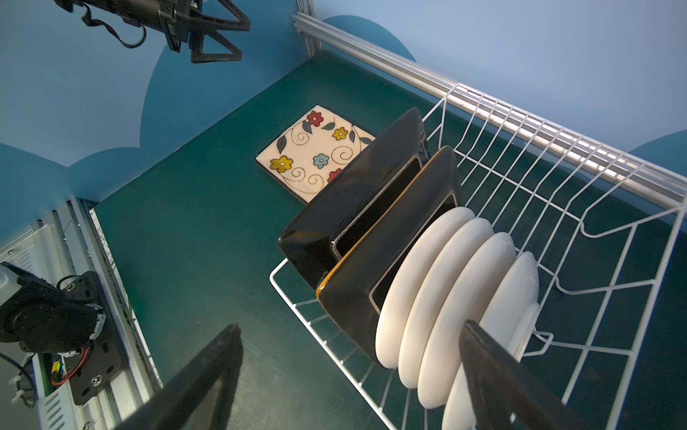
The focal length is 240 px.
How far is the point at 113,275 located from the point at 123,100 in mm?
349

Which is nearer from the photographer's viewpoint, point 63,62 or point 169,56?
point 63,62

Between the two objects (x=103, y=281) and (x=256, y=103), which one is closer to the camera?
(x=103, y=281)

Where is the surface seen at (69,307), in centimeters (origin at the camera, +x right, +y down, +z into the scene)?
(-39.9, 15.2, 34.7)

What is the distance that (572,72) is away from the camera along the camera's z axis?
0.379 metres

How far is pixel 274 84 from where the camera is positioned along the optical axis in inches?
27.34

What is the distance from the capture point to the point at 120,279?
1.452 feet

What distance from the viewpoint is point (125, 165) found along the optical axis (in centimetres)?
59.7

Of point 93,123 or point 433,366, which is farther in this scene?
point 93,123

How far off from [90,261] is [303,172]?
44.9 cm

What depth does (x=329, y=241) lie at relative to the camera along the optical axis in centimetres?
23.4

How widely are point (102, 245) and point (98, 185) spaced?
6.87 inches

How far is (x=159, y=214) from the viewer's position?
0.508 m

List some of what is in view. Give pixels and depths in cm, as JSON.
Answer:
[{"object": "round plates", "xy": [438, 283], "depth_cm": 21.6}]

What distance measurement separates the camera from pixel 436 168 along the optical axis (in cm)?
24.4

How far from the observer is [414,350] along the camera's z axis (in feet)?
0.711

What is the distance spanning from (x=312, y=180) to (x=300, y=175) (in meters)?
0.032

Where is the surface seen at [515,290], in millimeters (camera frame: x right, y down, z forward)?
(151, 79, 212)
